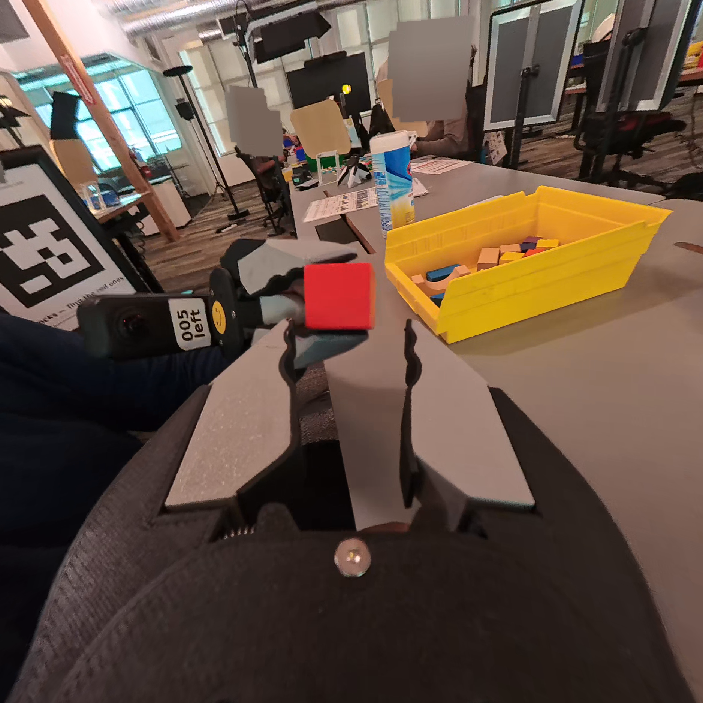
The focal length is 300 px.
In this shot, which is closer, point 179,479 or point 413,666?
point 413,666

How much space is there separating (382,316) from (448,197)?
648mm

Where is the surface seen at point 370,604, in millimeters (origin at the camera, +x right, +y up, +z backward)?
(3, -37, -45)

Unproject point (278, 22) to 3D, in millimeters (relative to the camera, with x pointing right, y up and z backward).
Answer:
(-274, 1237, -1115)

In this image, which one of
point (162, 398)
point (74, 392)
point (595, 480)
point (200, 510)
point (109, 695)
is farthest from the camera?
point (162, 398)

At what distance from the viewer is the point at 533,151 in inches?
171.17

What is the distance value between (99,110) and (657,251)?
534.1 cm

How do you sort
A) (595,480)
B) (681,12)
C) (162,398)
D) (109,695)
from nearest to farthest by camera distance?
(109,695) < (595,480) < (162,398) < (681,12)

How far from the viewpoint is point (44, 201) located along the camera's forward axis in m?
0.545

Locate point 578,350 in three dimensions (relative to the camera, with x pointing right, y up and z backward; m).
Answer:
(0.266, 0.003, -0.353)

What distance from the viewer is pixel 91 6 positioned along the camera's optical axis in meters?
3.899

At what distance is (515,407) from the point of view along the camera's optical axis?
0.085 m

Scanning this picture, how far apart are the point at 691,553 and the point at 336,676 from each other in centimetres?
29.3

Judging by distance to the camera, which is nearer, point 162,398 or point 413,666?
point 413,666

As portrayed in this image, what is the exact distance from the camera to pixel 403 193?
0.680 meters

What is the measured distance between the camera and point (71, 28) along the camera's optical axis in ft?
12.296

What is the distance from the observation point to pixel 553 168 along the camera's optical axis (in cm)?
347.5

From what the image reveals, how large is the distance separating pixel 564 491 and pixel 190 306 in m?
0.250

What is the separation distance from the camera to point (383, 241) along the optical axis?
2.478 ft

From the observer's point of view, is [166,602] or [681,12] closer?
[166,602]

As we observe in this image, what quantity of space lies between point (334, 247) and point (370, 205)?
3.276 feet

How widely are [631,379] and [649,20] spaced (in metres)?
0.992

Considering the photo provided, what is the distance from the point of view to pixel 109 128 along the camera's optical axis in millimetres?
3615
